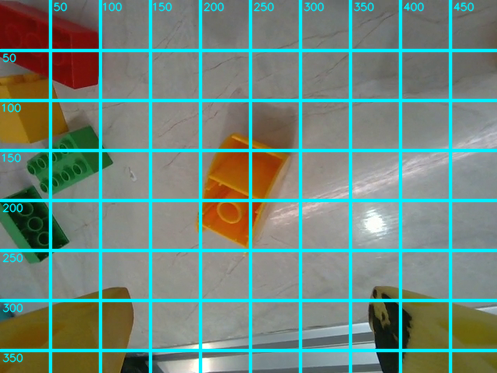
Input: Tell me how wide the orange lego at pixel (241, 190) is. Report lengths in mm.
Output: 32
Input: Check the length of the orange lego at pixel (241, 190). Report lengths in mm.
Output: 52
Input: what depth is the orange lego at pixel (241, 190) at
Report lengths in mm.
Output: 144
